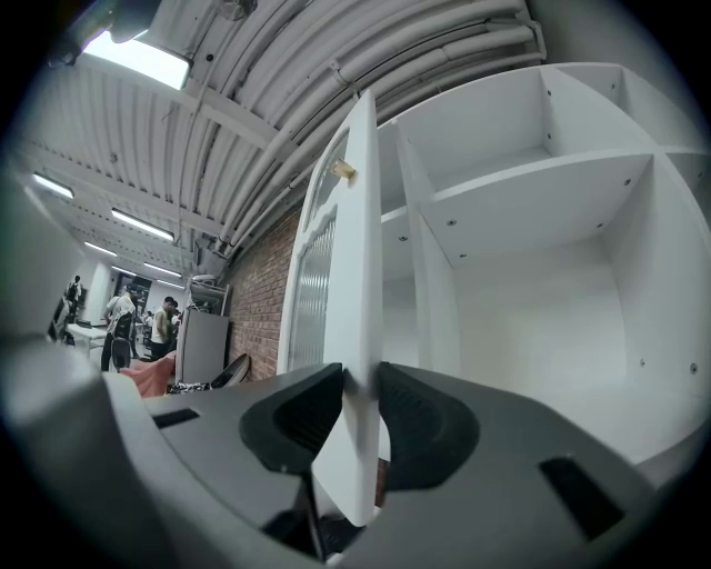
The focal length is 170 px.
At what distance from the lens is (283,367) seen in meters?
0.27

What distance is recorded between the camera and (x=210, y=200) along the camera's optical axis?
1.72 meters

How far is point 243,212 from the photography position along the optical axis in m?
1.87

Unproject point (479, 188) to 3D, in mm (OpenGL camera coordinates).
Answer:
(152, 117, -168)

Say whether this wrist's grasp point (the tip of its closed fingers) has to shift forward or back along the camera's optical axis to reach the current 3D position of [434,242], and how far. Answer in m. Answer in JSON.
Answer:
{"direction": "forward", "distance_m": 0.151}

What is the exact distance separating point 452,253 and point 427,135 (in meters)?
0.33

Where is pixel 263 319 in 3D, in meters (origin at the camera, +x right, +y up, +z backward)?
(-0.734, -0.295, -1.184)

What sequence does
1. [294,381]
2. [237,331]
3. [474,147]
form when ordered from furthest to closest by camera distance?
1. [237,331]
2. [474,147]
3. [294,381]

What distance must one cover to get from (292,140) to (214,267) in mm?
3180

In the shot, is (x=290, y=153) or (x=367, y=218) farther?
(x=290, y=153)

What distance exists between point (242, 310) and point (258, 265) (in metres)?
0.54

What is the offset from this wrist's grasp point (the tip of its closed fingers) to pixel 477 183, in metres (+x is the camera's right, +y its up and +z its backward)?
(0.155, 0.175, -0.060)

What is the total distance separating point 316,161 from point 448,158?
3.237ft

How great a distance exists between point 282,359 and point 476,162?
711 millimetres

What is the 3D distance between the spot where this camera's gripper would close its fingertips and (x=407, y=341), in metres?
0.34

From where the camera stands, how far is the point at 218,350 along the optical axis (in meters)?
1.61

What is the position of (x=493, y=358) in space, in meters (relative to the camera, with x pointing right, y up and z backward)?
(0.276, -0.157, -0.270)

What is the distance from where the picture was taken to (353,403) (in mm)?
103

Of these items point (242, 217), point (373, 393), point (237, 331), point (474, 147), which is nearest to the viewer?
point (373, 393)

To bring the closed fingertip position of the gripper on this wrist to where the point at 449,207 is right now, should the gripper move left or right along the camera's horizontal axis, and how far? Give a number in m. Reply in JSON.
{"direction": "right", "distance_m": 0.134}

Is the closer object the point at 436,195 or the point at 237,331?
the point at 436,195

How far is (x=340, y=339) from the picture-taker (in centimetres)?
12.2

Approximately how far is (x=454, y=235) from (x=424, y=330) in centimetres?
19.0

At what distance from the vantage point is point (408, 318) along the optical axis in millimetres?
419

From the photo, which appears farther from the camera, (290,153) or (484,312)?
(290,153)

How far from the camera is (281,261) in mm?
1234

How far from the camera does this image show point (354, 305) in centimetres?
11.9
